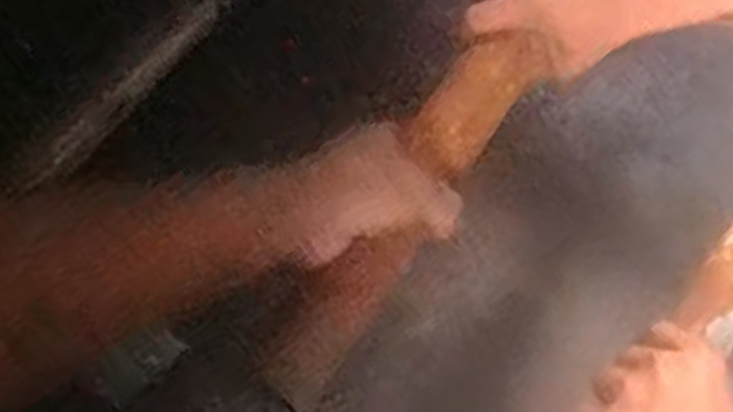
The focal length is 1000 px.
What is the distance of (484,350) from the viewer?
2.866 feet

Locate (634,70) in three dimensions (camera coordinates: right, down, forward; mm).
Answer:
(273, -138, 995)

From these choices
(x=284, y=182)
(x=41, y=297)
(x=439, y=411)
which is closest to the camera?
(x=41, y=297)

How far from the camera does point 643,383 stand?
0.552m

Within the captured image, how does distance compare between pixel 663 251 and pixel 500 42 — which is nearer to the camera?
pixel 500 42

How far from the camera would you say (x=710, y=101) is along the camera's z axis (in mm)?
982

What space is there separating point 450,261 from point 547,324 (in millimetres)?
102

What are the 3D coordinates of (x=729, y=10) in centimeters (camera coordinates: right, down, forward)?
(23.6, -12.7, 62.8)

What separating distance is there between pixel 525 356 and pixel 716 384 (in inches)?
13.39

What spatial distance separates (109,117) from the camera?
26.38 inches

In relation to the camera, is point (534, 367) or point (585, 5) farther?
point (534, 367)

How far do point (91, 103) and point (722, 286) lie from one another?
0.425m

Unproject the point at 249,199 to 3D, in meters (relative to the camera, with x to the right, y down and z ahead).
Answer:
(-0.057, -0.003, 0.493)

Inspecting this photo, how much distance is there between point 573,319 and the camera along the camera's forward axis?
34.92 inches

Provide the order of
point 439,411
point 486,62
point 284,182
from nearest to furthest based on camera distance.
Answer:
1. point 284,182
2. point 486,62
3. point 439,411

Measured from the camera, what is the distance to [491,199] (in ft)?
3.040

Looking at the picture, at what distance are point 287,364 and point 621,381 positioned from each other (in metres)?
0.191

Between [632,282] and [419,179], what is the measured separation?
0.410 metres

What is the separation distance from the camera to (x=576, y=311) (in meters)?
0.890

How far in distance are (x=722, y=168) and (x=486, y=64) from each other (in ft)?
1.399

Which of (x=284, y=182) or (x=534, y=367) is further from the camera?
(x=534, y=367)

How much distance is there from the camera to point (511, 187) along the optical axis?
935 millimetres

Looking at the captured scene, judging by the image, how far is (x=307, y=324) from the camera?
569mm
